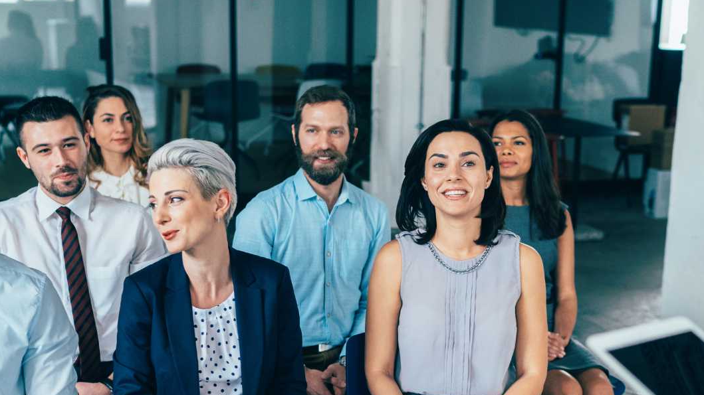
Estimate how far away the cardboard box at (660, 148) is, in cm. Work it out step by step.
Opposite edges: (666, 127), (661, 169)
Real span ≈ 39.8 cm
Span in the image = √((666 - 661)² + (169 - 127)²) = 42 px
Focal length ≈ 1020 px
Depth = focal length · real span / span in the image = 1020 · 39.8 / 42 = 966.6 cm
